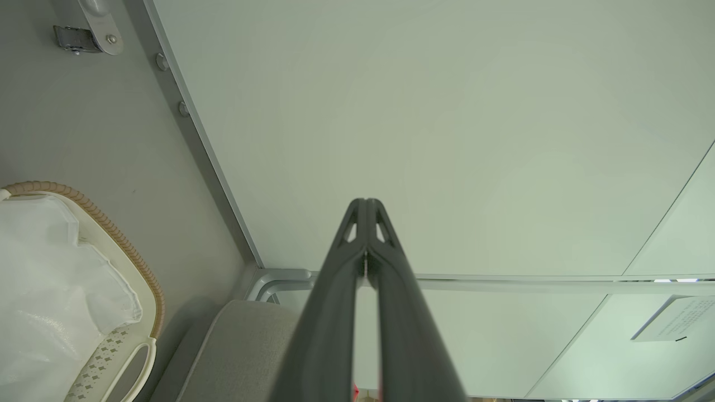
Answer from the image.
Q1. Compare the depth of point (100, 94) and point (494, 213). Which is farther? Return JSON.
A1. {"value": "point (494, 213)"}

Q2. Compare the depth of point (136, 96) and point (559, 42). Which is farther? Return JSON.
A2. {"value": "point (136, 96)"}

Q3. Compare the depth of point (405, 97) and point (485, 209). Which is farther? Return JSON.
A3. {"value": "point (485, 209)"}

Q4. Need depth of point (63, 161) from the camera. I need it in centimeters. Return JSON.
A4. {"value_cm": 40.4}

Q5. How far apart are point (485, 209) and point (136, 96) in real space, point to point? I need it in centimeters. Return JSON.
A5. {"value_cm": 82.5}

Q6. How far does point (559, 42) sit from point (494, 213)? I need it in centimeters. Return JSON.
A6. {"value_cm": 39.5}

